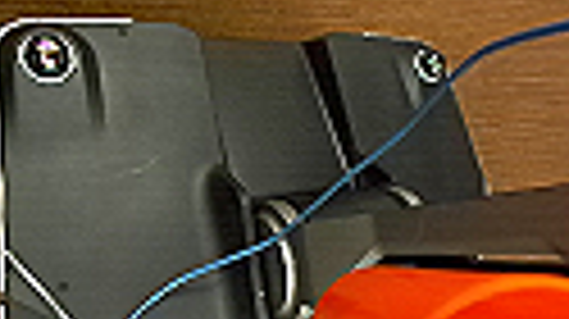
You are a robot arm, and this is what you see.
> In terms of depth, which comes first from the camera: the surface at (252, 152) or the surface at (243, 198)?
Weighing the surface at (252, 152) against the surface at (243, 198) for camera distance, the nearer is the surface at (243, 198).
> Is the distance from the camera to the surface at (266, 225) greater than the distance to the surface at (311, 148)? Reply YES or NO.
NO
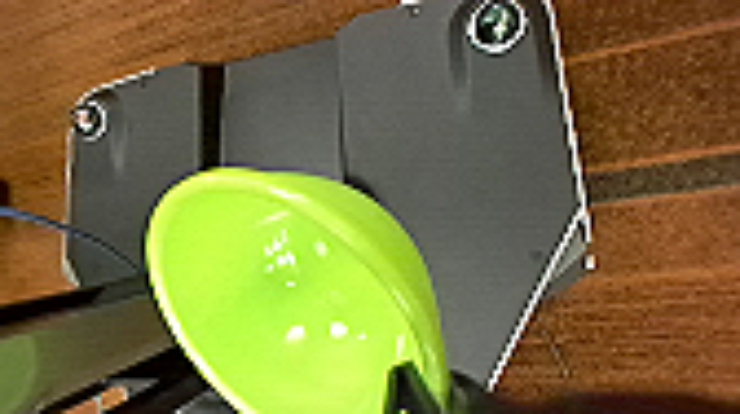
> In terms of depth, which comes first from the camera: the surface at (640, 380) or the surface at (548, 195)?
Weighing the surface at (640, 380) against the surface at (548, 195) for camera distance, the nearer is the surface at (548, 195).
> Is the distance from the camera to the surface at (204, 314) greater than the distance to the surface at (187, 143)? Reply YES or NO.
NO
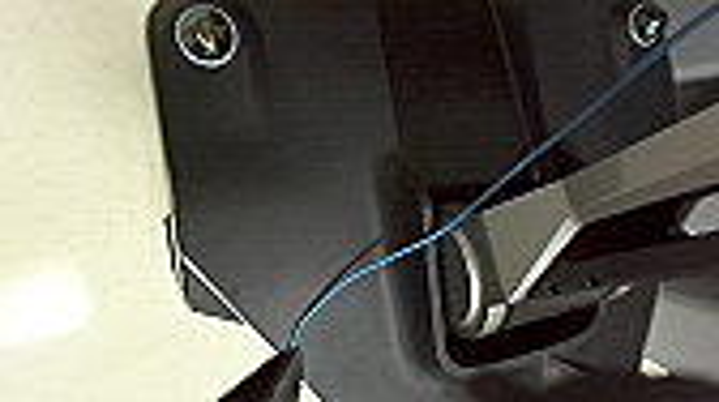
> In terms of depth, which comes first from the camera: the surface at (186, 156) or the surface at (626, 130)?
Weighing the surface at (186, 156) against the surface at (626, 130) for camera distance, the nearer is the surface at (186, 156).
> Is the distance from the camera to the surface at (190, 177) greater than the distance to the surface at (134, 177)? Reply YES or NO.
NO
